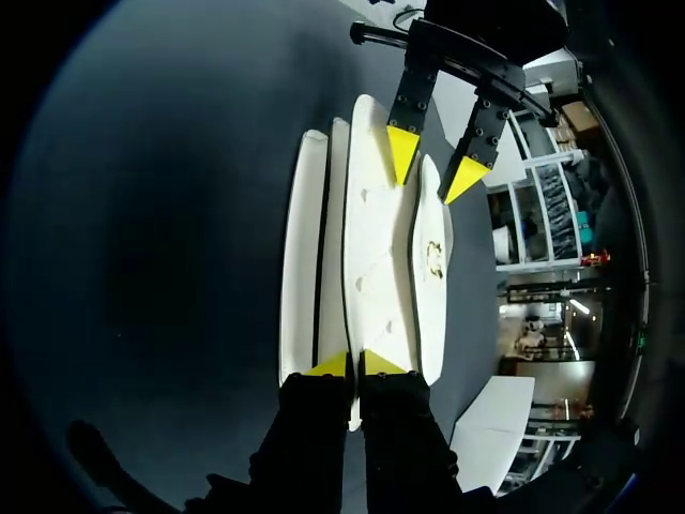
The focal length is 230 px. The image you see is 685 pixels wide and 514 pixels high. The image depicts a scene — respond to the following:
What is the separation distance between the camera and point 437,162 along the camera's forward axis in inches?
13.16

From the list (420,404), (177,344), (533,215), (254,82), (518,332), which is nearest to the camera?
(420,404)

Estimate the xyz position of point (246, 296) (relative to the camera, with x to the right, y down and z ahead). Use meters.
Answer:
(-0.064, 0.018, 0.124)

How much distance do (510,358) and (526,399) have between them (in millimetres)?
3695

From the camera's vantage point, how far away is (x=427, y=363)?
148mm

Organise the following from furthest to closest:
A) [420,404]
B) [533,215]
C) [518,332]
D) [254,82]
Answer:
[518,332]
[533,215]
[254,82]
[420,404]

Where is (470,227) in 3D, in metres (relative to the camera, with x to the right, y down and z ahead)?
(0.235, -0.079, 0.414)

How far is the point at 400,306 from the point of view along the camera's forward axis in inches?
5.26

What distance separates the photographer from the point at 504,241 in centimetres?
206.1

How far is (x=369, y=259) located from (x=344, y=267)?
1.8 centimetres

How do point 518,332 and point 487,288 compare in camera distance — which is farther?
point 518,332

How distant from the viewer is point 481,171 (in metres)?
0.125

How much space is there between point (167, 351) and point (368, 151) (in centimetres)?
16.5

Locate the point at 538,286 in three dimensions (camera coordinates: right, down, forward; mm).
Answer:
(2144, 233, 1991)

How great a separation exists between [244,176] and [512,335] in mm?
4116

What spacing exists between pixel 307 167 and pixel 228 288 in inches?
4.07

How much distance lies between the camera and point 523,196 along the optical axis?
217.7 cm

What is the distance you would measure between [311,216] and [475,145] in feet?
0.407

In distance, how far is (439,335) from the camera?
0.548 feet

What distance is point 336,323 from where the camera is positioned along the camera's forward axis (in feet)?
0.379

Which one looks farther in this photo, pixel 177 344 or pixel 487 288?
pixel 487 288

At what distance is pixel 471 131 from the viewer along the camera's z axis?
0.118m
